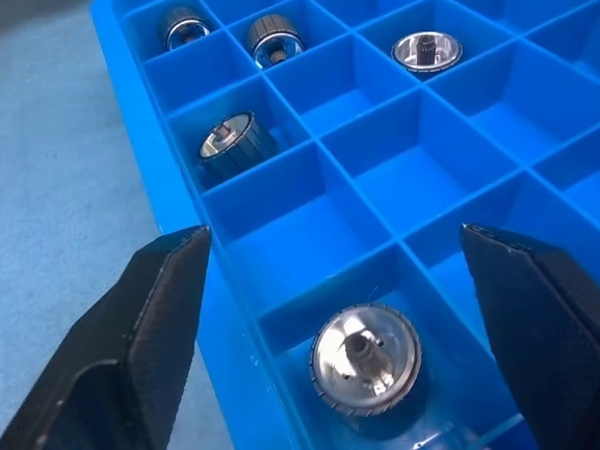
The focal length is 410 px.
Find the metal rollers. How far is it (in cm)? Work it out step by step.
Location: (366, 359)
Edges: (366, 305), (366, 416)
Span in the image = 416 − 305 = 111 px
Real span ≈ 3.2 cm
Distance from the camera = focal length × real span ÷ span in the image = 410 × 3.2 ÷ 111 = 11.8 cm
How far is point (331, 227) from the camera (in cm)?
17.7
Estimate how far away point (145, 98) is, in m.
0.187
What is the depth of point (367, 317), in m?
0.128
